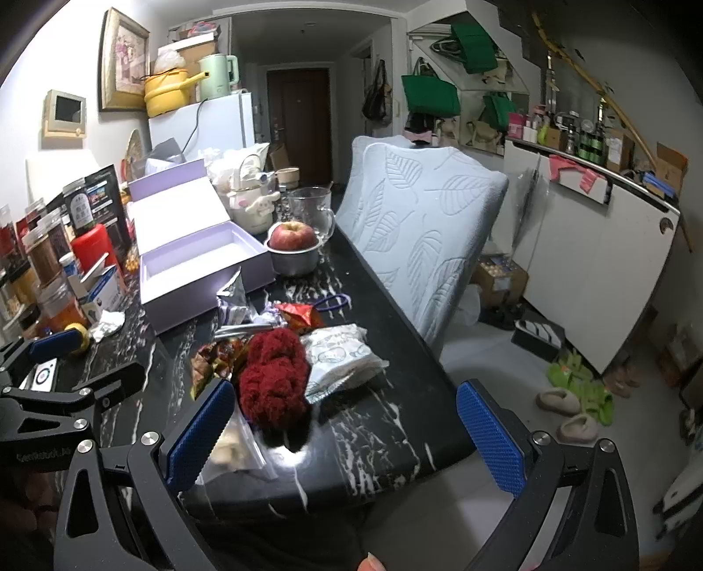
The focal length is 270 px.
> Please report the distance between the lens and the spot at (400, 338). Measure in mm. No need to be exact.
337
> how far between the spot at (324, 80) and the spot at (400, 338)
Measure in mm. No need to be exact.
4164
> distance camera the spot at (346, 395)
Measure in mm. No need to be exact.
271
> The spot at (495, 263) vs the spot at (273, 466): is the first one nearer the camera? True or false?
false
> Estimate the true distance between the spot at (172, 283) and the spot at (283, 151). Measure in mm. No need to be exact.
1273
